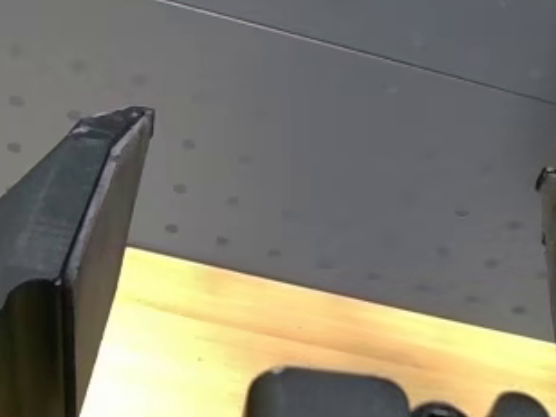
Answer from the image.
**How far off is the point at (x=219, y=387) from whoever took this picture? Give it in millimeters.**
282

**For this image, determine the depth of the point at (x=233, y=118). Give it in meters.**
0.283

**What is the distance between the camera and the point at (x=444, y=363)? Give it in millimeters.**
301

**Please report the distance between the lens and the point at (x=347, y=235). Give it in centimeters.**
31.8

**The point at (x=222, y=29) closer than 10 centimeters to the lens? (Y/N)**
N

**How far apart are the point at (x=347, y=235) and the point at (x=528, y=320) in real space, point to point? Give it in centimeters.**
10.2

